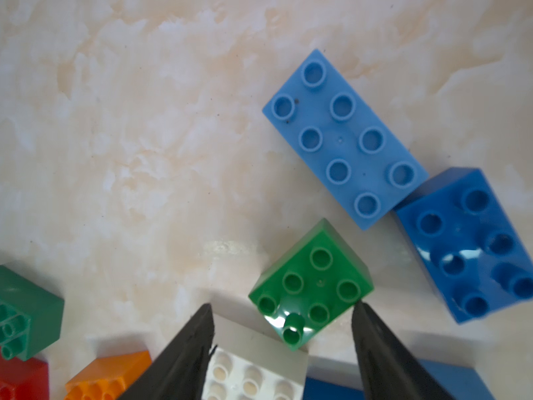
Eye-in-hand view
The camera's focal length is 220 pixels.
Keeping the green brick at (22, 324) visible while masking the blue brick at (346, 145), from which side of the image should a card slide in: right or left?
right
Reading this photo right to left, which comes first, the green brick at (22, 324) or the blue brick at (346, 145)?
the blue brick
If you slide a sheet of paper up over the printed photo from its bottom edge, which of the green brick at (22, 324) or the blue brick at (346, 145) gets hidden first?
the green brick
